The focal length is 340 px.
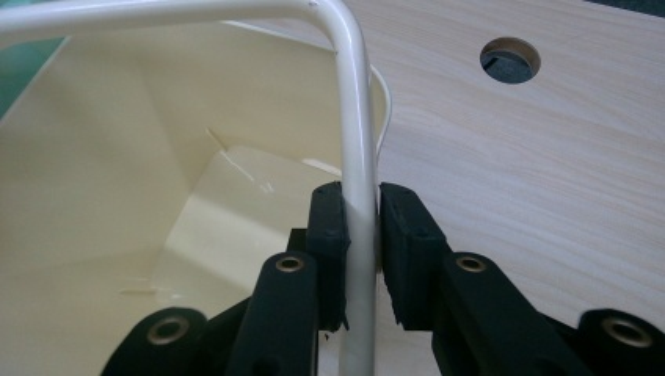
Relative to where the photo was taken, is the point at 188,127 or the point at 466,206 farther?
the point at 466,206

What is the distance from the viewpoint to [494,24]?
0.309 m

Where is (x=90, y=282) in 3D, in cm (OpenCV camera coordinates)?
(-14.1, 5.6, 19.7)

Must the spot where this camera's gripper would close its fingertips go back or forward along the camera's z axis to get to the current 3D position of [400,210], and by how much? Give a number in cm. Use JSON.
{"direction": "back", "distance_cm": 3.3}

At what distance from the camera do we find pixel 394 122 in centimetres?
28.6

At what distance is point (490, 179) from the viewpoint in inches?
10.28

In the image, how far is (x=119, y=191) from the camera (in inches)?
8.06

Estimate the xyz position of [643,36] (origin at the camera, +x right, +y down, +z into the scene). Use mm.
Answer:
(265, -129, 289)

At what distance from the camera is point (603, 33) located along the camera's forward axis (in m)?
0.294

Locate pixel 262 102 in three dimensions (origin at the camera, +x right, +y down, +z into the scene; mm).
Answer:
(-44, -54, 215)

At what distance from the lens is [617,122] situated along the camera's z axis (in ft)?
0.871

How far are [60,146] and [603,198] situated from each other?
345mm

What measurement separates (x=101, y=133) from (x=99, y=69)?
34mm

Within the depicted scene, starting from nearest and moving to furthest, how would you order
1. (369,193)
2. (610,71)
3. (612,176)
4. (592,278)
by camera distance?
(369,193)
(592,278)
(612,176)
(610,71)

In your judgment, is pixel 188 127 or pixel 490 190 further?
pixel 490 190

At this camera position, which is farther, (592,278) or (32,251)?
(592,278)

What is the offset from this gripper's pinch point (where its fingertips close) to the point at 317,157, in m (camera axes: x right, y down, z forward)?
(-0.020, -0.030, 0.155)

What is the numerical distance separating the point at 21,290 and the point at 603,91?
41.2cm

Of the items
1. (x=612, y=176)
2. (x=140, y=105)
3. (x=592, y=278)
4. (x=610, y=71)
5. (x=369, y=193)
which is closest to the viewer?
(x=369, y=193)

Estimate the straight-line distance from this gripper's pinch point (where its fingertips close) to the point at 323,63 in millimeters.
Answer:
78

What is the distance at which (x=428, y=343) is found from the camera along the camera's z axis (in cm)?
22.8

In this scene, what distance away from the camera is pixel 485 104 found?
11.14 inches

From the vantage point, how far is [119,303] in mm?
220

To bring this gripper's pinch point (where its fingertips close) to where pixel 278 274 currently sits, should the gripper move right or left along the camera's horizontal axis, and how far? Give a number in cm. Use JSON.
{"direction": "left", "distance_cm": 1.9}

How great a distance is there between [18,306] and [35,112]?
101 millimetres

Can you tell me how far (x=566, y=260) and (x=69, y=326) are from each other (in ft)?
1.026

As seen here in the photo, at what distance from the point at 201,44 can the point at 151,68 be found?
39mm
